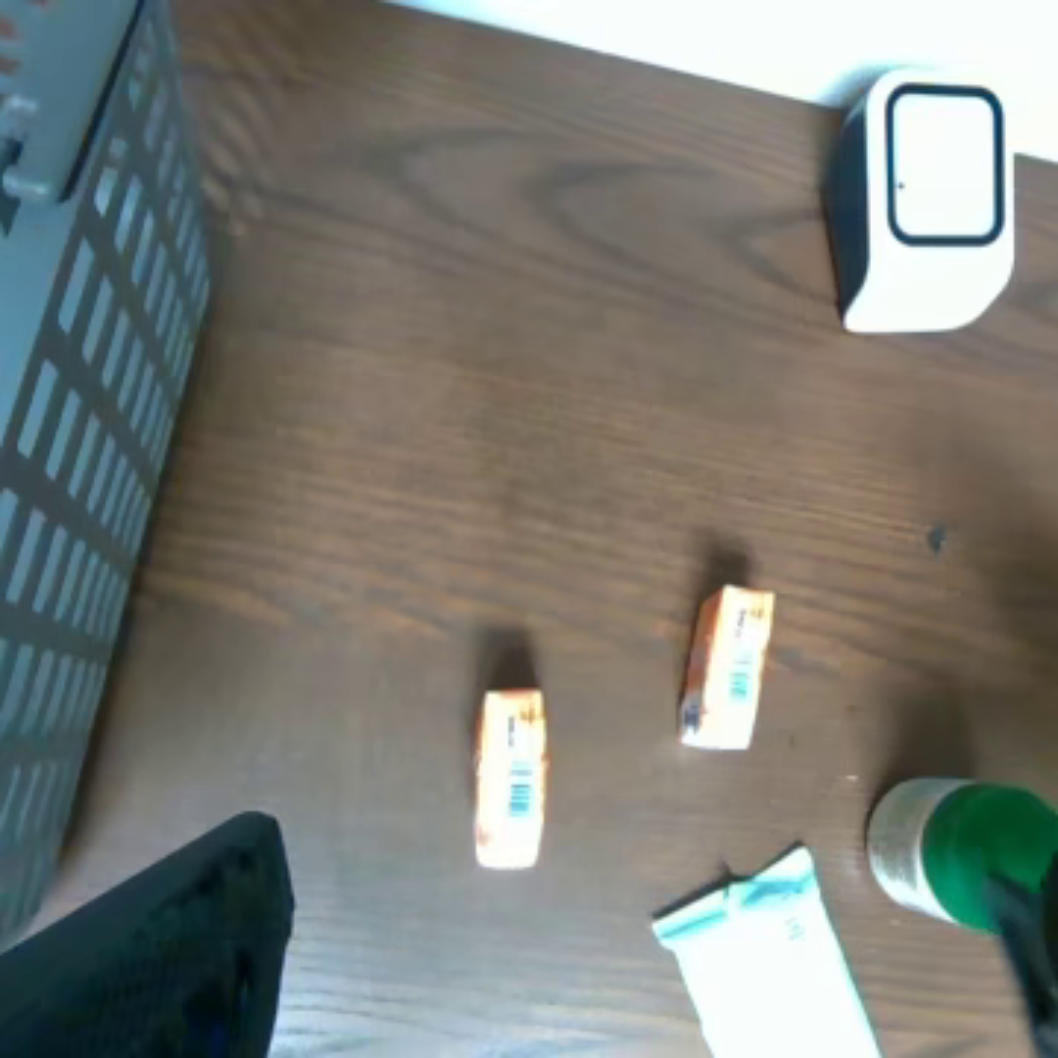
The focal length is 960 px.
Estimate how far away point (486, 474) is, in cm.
49.3
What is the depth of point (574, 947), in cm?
45.4
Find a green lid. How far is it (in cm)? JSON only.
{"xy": [994, 827], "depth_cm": 41.4}
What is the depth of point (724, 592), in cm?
45.7
